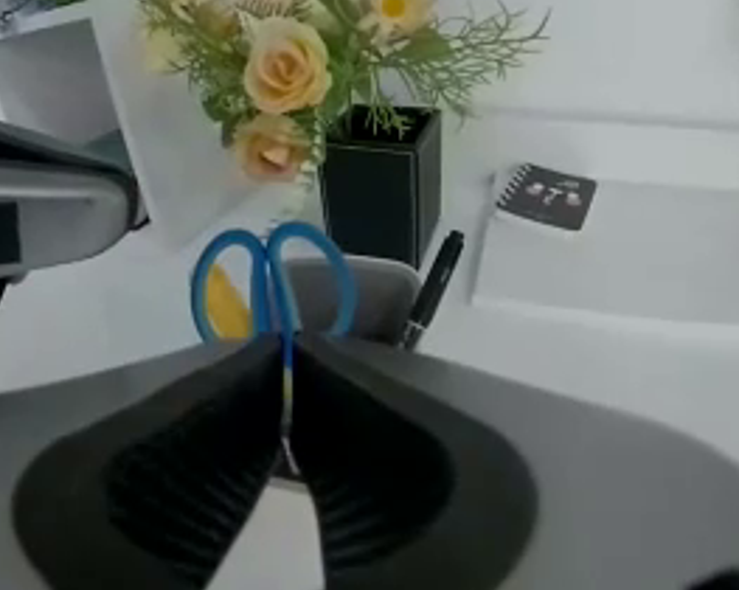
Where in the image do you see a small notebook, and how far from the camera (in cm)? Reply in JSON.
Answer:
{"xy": [543, 198], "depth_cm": 41.0}

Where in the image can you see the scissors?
[273,276]

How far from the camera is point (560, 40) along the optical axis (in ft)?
1.206

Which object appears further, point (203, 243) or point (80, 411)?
point (203, 243)

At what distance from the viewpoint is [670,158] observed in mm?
401

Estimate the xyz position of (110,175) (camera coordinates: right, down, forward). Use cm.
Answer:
(-8.1, -3.3, 11.5)

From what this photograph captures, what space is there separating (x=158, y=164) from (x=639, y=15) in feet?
1.624

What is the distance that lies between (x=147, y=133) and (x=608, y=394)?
0.418m

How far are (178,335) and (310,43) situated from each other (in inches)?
10.56

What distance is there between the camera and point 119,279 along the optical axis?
0.383 meters

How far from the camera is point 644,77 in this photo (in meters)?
0.368

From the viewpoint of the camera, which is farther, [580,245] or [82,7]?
[580,245]

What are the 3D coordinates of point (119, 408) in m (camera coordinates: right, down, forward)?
(-0.044, 0.023, 0.073)

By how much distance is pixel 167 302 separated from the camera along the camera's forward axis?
0.364 meters

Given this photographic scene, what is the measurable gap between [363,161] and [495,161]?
0.695 feet

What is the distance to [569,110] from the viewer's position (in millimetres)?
415

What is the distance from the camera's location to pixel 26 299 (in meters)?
0.360

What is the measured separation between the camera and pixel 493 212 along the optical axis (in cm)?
40.6

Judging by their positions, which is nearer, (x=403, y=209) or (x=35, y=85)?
(x=403, y=209)
